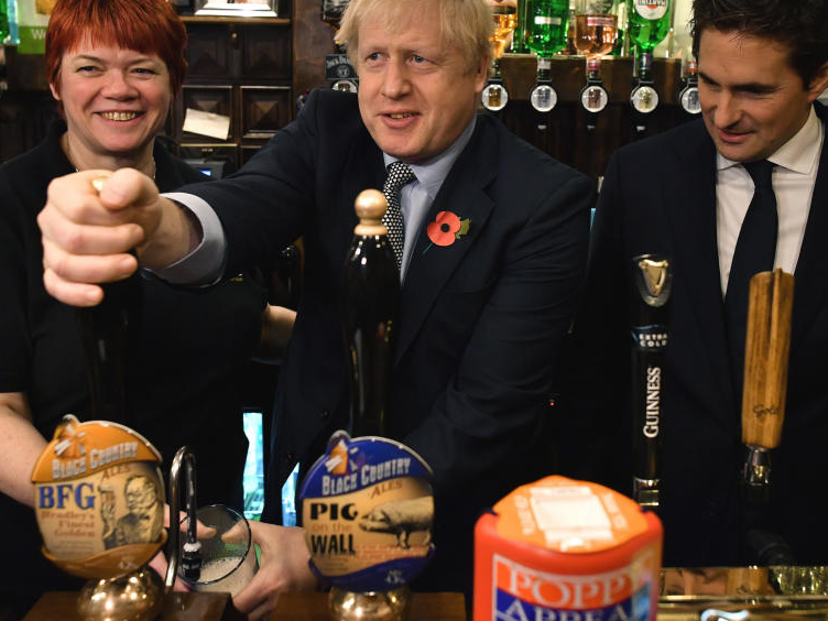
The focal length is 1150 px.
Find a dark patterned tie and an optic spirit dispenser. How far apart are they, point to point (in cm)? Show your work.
Dark patterned tie: pixel (750, 258), depth ≈ 134.5 cm
Optic spirit dispenser: pixel (499, 0), depth ≈ 212.7 cm
Difference across the image ≈ 54.0 cm
Depth difference = 212.7 - 134.5 = 78.2 cm
Total distance = √(difference across the image² + depth difference²) = √(54.0² + 78.2²) = 95.0 cm
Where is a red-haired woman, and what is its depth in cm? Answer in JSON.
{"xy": [41, 335], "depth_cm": 128.6}
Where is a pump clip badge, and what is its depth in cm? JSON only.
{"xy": [99, 499], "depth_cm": 87.3}
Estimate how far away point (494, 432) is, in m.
1.156
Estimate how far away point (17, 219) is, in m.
1.293
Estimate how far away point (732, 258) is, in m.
1.365
